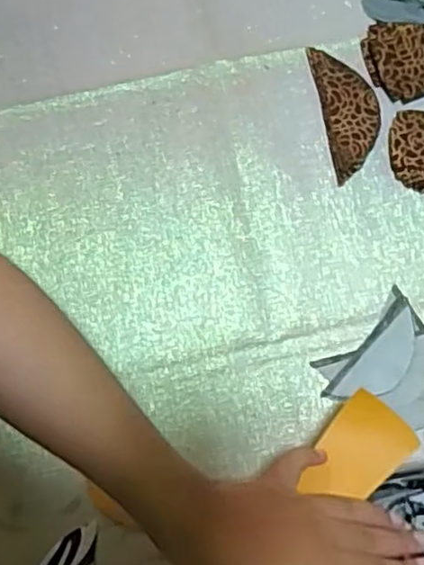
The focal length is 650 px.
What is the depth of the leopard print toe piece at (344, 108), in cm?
59.7
